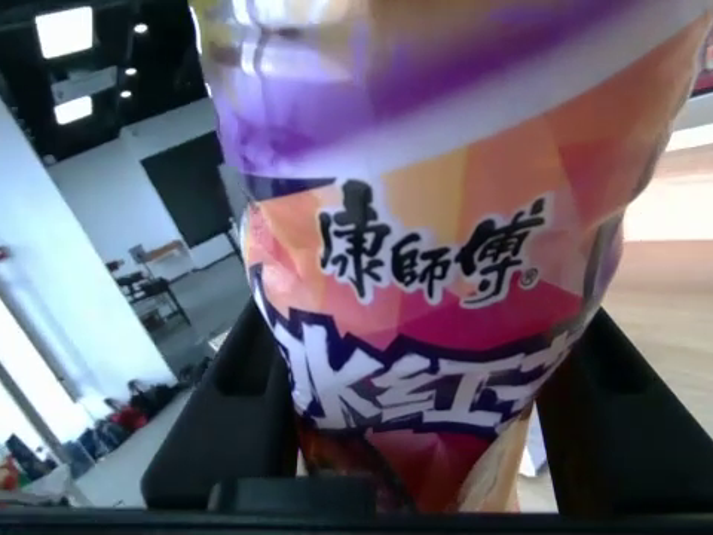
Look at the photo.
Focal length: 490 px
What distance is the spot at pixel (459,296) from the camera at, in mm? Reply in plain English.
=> I'd estimate 63mm.
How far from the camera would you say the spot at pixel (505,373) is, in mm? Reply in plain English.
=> Roughly 73mm.
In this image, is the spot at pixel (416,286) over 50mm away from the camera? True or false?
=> true
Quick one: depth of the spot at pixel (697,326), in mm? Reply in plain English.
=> Close to 461mm.
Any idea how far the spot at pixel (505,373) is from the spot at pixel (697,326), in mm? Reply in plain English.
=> About 499mm apart.
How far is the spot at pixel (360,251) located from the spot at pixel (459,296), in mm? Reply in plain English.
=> Around 14mm, point to point.
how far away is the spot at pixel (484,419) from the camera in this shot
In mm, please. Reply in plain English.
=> Its depth is about 79mm.
